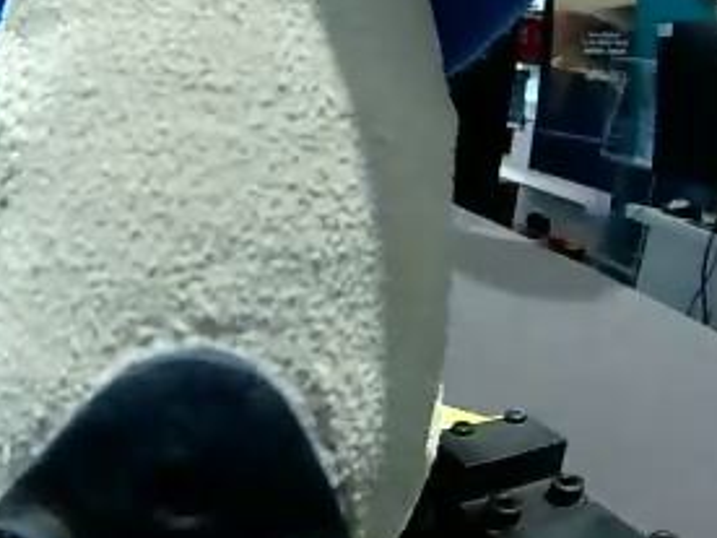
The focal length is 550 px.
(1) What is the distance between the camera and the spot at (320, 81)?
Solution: roughly 0.054 meters
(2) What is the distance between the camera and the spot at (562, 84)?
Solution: roughly 3.865 meters
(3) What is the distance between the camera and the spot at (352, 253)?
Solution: roughly 0.055 meters
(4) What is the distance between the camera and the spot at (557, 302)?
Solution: roughly 0.323 meters
